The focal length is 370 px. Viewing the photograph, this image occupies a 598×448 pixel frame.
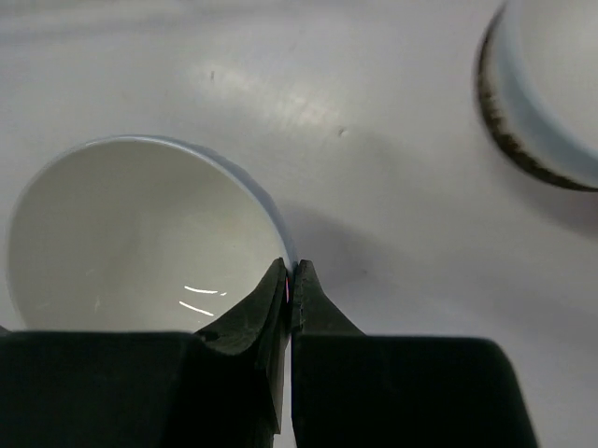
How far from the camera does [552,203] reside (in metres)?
0.237

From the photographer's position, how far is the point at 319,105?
262 millimetres

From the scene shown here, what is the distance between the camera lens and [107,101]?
0.971 ft

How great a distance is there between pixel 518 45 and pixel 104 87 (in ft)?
0.965

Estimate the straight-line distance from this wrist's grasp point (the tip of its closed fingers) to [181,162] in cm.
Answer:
6.7

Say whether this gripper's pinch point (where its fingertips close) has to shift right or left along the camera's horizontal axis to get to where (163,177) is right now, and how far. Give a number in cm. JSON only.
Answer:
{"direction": "left", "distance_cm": 5.9}

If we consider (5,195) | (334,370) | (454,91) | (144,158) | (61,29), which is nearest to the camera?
(334,370)

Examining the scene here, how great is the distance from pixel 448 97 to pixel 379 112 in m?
0.046

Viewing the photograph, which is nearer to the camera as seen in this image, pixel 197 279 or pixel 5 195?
pixel 197 279

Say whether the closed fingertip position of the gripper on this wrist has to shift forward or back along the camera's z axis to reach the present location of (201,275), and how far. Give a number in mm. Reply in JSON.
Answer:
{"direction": "forward", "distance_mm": 36}

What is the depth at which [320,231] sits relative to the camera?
26.9cm

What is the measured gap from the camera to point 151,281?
7.20 inches

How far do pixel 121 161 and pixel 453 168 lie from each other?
0.201m

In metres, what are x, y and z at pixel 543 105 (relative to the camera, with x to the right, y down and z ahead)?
(0.088, -0.043, 0.135)

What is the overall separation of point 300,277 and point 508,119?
0.117 metres

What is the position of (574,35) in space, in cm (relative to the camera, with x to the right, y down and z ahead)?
(12.2, -8.5, 16.6)

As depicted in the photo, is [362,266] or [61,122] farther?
[61,122]

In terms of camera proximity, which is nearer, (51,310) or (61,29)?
(51,310)

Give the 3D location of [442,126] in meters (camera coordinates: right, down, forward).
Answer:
(0.092, -0.065, 0.247)

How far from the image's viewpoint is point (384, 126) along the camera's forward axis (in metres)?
0.255

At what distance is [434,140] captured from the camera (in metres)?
0.249

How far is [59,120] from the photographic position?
12.07 inches

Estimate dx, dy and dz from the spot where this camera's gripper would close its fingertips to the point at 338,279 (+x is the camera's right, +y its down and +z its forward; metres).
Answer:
(0.029, 0.023, 0.120)

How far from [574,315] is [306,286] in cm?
22.3

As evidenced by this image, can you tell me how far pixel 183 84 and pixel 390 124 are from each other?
0.525ft

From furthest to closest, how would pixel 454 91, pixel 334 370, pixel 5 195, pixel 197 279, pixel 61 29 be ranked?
pixel 5 195, pixel 61 29, pixel 454 91, pixel 197 279, pixel 334 370

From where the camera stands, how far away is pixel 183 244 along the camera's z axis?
18.3 cm
